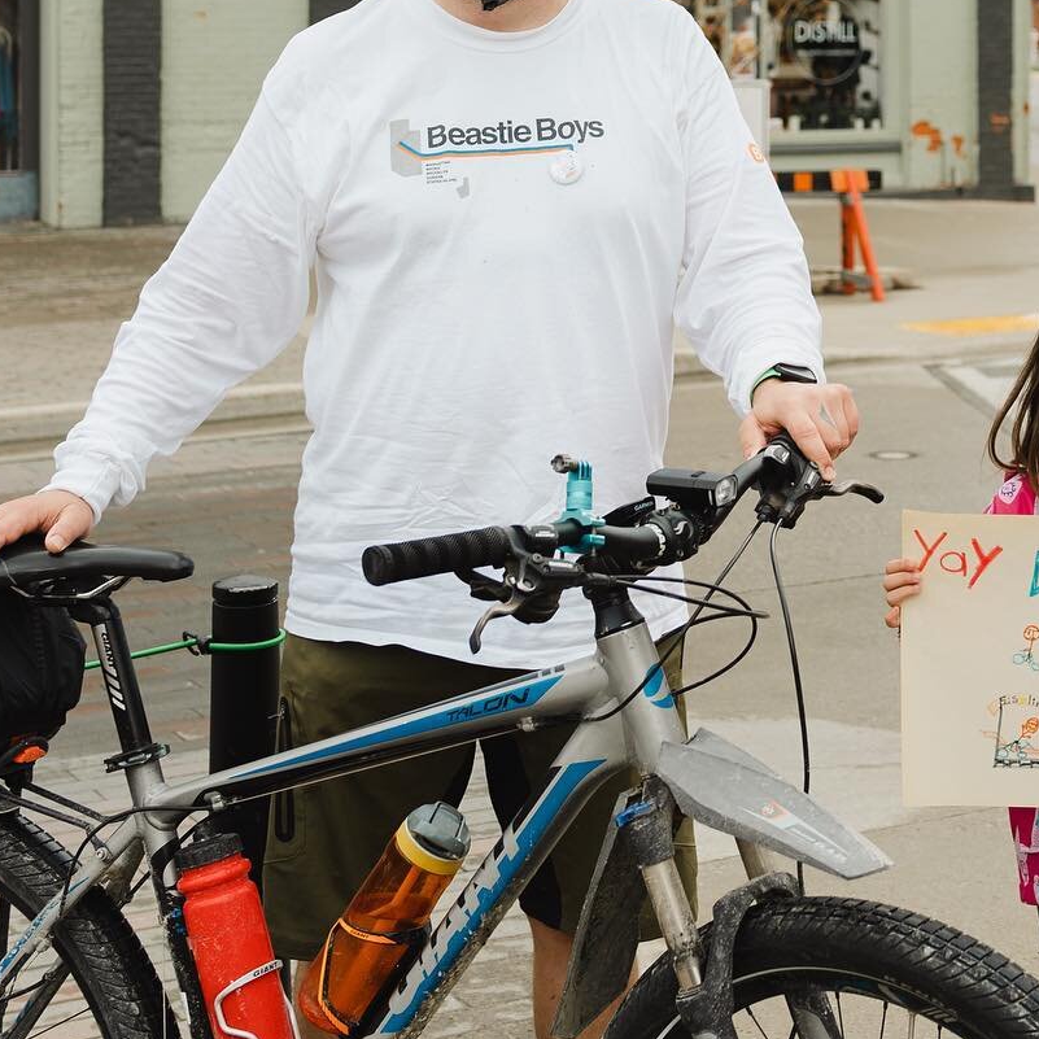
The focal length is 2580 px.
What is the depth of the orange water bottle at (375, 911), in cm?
309.6
